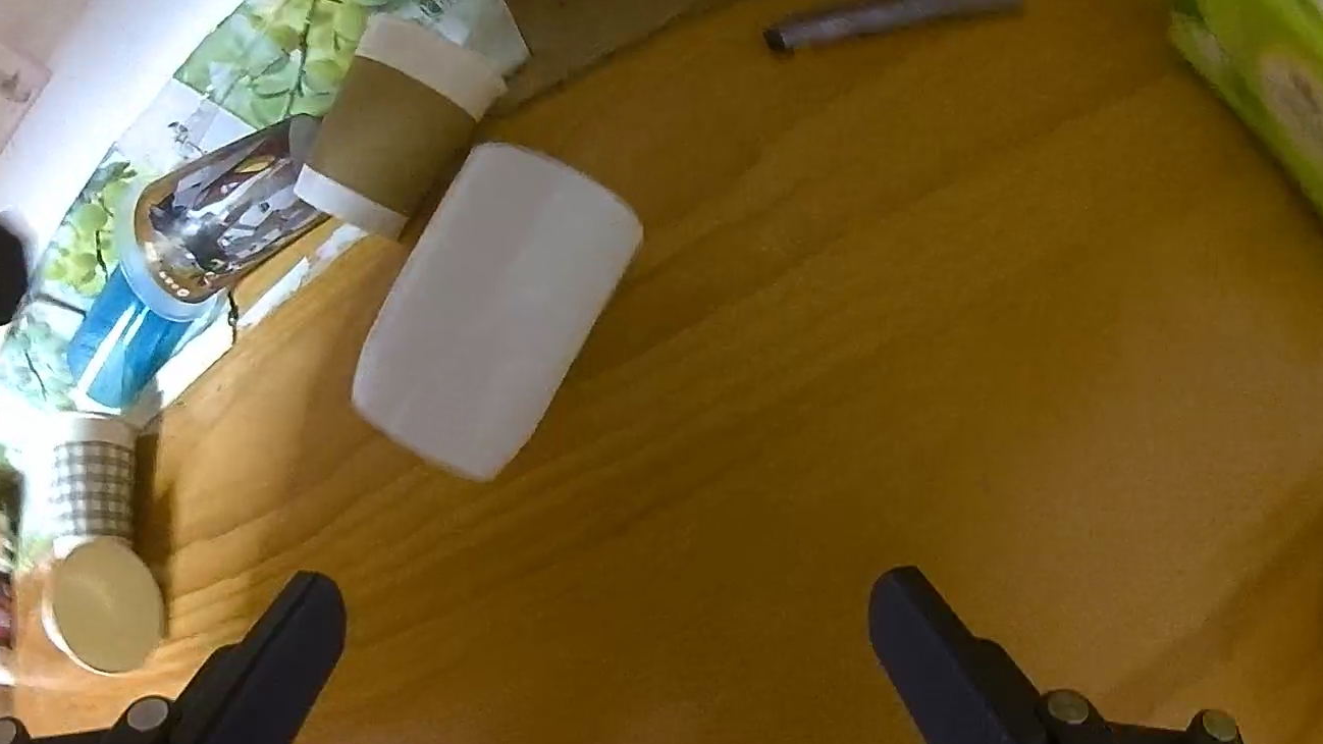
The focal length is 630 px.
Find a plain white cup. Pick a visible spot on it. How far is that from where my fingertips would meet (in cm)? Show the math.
Where the fingertips would meet: pixel (614, 564), depth ~ 12.9 cm
Plain white cup: pixel (528, 246), depth ~ 16.9 cm
Ahead = object depth - fingertip depth = 16.9 - 12.9 = 4.0 cm
Right of the fingertips ~ -2.3 cm
Down from the fingertips ~ -7.6 cm
Straight-line distance = sqrt(ahead**2 + right**2 + down**2) = sqrt(4.0**2 + (-2.3)**2 + (-7.6)**2) = 8.9 cm
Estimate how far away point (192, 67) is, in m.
0.241
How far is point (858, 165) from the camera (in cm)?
18.9
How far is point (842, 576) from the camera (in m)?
0.156
